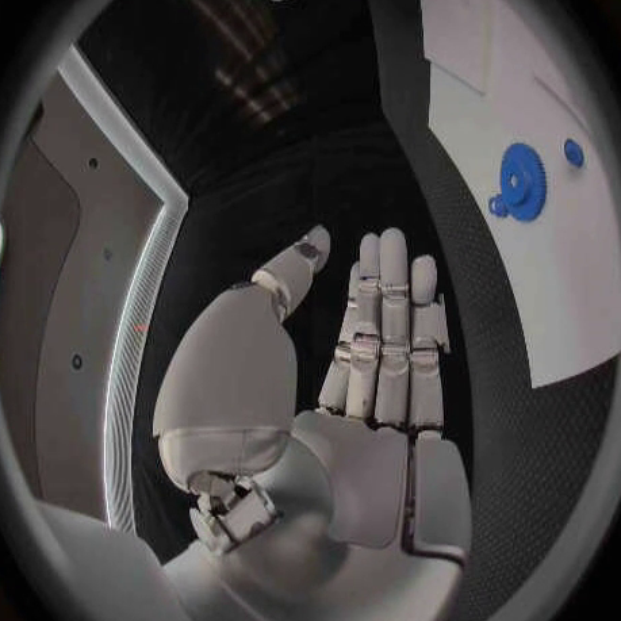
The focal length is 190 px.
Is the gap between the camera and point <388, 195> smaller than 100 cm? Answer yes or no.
Yes.
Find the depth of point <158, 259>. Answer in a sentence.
Point <158, 259> sits 123.0 cm from the camera.
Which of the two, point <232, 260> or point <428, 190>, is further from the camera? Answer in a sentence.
As for point <232, 260> and point <428, 190>, the farther away is point <232, 260>.
